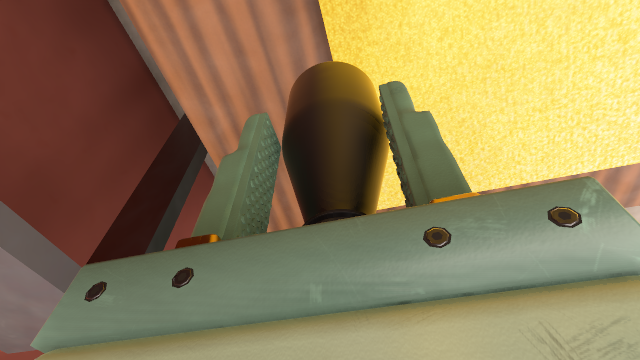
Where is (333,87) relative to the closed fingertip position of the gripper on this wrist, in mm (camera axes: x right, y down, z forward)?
(3, -15, 3)

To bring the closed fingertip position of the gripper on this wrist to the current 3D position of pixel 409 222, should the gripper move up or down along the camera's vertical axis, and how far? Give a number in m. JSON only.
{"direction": "down", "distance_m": 0.036}

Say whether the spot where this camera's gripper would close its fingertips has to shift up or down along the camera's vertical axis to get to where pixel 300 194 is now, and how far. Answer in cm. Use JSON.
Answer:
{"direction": "down", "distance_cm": 3.4}

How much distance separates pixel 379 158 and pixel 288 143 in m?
0.040

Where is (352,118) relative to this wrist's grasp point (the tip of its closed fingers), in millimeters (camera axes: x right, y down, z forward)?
(11, 3, -12)

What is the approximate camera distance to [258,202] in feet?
0.374

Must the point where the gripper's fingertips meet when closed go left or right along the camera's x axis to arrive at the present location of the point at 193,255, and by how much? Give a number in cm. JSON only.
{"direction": "left", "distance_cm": 3.0}

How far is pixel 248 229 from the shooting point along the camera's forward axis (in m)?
0.102

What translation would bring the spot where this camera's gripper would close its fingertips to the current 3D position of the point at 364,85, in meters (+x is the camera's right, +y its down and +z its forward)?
(0.019, -0.019, 0.015)

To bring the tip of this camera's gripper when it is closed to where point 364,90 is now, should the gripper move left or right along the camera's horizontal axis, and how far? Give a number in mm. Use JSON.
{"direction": "right", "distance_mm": 19}

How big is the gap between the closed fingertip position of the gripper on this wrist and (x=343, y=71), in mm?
34

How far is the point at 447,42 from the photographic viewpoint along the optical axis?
0.268 meters

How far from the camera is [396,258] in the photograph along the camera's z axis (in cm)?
5.8

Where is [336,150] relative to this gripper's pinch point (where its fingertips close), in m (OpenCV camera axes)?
(0.003, 0.017, -0.023)

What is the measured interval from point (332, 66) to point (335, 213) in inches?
3.76

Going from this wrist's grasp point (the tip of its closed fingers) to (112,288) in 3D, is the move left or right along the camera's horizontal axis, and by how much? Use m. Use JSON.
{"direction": "left", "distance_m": 0.047}

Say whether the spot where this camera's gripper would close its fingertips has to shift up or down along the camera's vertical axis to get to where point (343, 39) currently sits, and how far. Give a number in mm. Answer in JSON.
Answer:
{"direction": "up", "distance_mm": 85}

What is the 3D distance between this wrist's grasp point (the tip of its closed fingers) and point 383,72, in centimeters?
15.8

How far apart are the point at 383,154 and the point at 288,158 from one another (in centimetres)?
4.1

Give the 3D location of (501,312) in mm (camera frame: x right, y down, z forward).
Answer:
(25, 18, 46)
